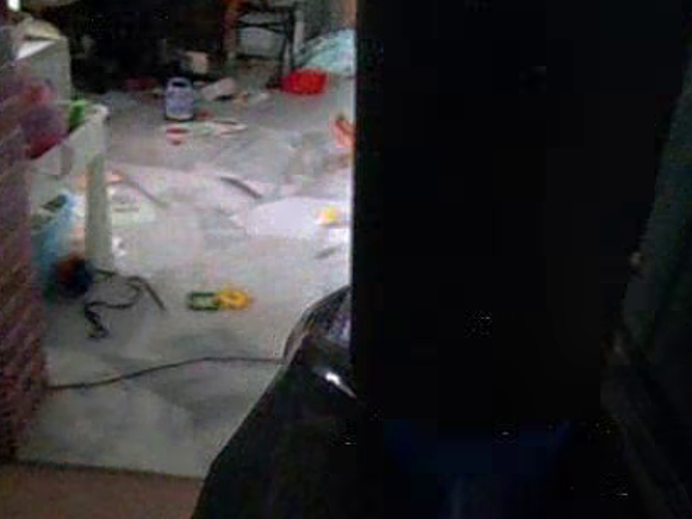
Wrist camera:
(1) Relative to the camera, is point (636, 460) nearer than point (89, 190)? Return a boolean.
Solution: True
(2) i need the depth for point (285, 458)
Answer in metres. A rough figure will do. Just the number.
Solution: 0.06
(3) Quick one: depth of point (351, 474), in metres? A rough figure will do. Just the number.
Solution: 0.06
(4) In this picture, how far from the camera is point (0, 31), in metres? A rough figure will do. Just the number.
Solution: 0.98
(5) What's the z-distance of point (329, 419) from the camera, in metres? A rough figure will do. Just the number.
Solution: 0.06
